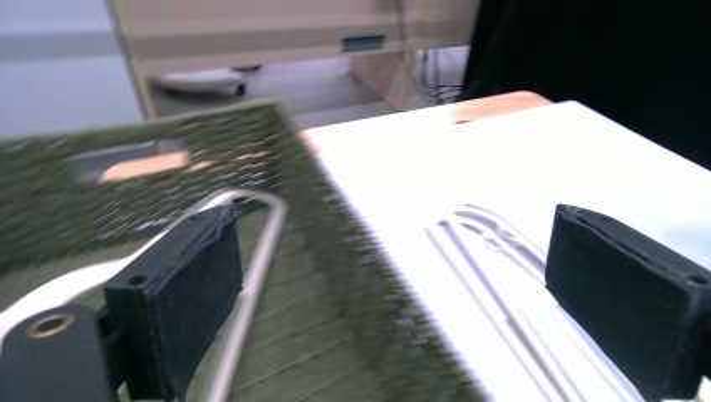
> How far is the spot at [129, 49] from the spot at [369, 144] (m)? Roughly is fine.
Approximately 1.10m
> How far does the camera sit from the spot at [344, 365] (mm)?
Approximately 271mm
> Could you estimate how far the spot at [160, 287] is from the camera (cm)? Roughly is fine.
Approximately 6cm
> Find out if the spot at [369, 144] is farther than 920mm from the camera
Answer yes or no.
No
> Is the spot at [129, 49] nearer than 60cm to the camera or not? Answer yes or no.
No
